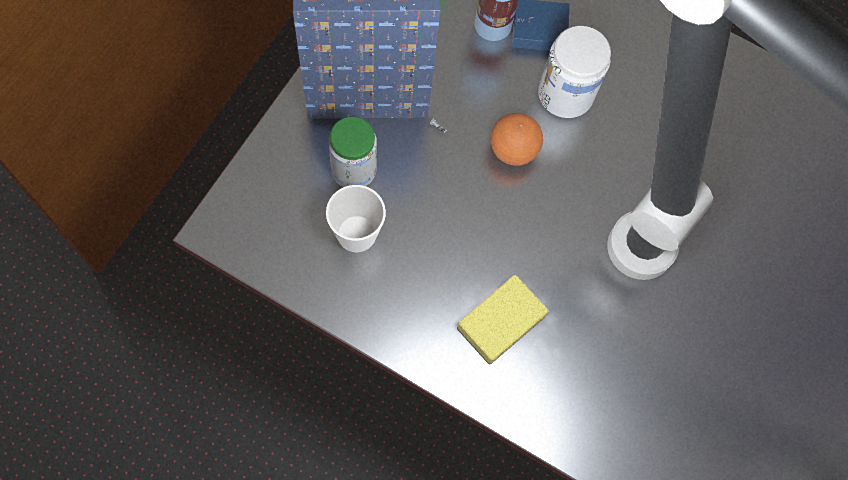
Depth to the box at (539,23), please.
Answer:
5.2 feet
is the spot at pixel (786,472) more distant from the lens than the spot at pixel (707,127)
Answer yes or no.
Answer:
yes
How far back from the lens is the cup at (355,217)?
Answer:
4.9 feet
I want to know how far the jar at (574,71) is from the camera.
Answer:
4.7 feet
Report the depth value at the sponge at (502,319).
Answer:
4.7 feet
